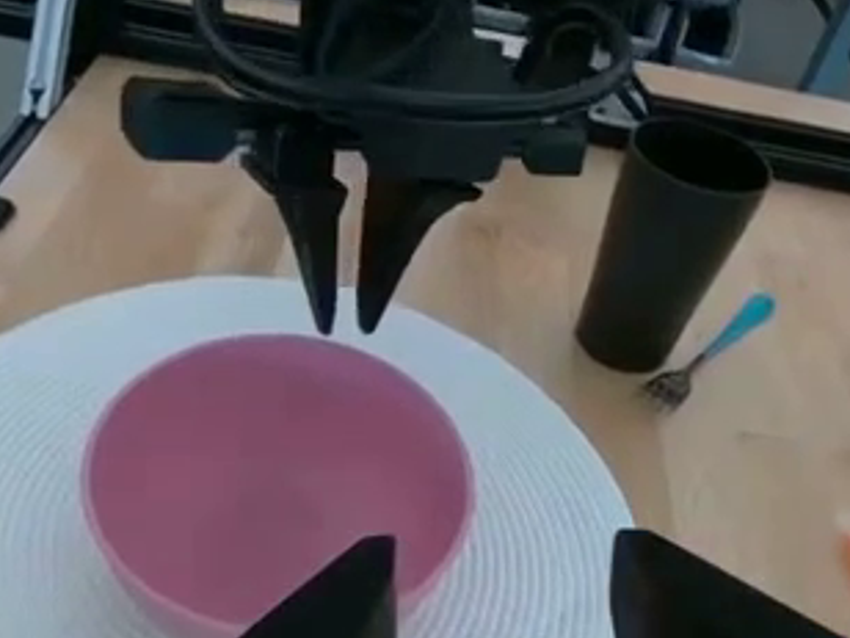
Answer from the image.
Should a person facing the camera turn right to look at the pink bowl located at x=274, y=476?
yes
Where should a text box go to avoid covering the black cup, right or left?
left
